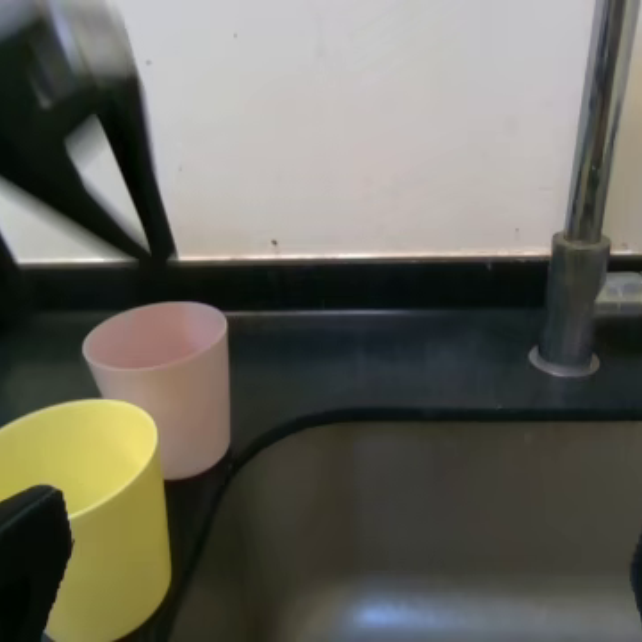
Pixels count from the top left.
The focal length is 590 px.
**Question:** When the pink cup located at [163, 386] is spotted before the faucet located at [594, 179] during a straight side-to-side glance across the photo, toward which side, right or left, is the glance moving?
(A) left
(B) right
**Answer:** B

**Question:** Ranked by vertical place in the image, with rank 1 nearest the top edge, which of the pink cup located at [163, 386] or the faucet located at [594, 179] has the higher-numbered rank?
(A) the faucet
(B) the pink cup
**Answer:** B

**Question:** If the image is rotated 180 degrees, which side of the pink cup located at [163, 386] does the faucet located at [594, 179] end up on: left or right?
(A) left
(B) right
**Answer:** A

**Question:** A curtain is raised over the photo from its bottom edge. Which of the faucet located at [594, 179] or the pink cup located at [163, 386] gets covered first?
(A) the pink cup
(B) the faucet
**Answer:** A

